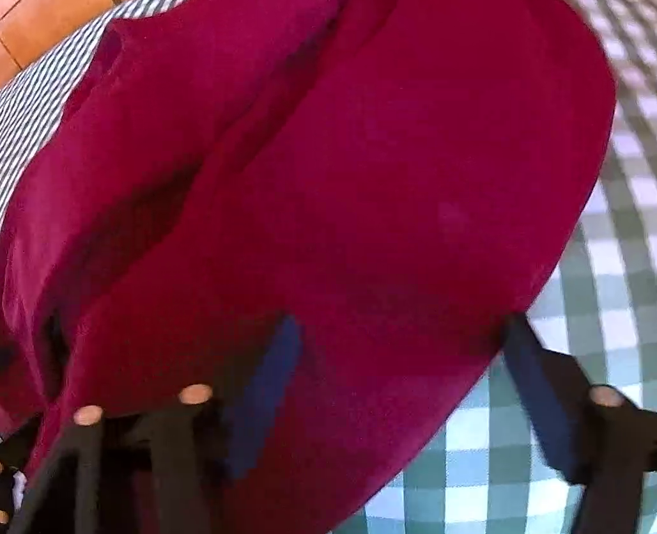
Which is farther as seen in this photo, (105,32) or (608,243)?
(105,32)

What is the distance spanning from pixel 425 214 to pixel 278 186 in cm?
5.1

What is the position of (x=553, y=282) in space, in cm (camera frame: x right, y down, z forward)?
(8.1, 0.8, 12.5)

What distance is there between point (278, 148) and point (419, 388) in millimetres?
97

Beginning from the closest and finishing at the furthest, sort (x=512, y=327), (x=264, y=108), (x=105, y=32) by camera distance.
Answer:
(x=512, y=327), (x=264, y=108), (x=105, y=32)

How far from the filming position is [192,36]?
0.19 m

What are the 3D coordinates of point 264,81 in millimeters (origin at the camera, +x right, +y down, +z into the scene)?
(-37, -97, 190)

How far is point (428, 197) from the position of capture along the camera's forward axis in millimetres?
121

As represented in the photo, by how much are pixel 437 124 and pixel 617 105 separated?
4.47 inches

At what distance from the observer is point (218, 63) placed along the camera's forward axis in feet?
0.61

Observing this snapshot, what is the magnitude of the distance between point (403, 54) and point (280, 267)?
10.0 cm

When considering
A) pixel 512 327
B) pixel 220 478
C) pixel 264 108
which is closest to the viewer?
pixel 220 478

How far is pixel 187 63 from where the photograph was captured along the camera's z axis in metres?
0.19

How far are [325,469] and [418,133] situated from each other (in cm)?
11.4

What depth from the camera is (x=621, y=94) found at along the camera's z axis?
0.15 m

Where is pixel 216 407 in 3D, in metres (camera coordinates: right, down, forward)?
(-0.022, 0.028, 0.072)

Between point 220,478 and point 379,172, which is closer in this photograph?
point 220,478

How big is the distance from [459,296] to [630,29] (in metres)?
0.24

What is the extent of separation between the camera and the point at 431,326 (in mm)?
110

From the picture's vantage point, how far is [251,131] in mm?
174

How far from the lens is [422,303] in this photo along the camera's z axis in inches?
4.42

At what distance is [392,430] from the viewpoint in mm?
103

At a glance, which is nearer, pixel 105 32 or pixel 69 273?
pixel 69 273
